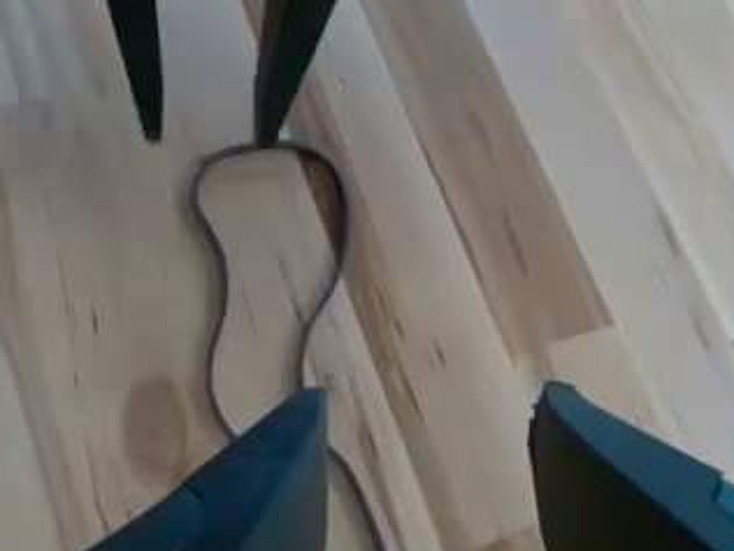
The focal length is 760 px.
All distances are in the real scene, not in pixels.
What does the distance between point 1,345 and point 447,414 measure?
126 mm

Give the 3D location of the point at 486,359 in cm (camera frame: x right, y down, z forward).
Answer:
(3.8, 2.6, 23.7)

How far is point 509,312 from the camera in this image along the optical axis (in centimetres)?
24.7

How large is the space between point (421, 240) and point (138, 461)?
11.1 cm

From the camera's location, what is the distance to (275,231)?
23.4 cm

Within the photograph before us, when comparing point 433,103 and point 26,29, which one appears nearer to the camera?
point 26,29

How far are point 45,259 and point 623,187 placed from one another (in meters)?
0.201

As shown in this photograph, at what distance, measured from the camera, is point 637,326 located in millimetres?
259

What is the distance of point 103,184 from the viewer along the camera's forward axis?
22.4cm

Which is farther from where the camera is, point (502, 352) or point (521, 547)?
point (502, 352)

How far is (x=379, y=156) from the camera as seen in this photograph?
25.6 centimetres

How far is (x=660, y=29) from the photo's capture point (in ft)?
1.061

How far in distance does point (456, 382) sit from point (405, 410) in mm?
20

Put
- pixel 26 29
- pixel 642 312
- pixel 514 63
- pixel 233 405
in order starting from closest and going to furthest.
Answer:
pixel 233 405, pixel 26 29, pixel 642 312, pixel 514 63

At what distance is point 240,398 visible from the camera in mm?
211

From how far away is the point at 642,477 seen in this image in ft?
0.244

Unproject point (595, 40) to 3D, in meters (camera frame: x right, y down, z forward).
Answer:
(0.094, -0.096, 0.309)

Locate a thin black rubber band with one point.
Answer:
(272, 312)
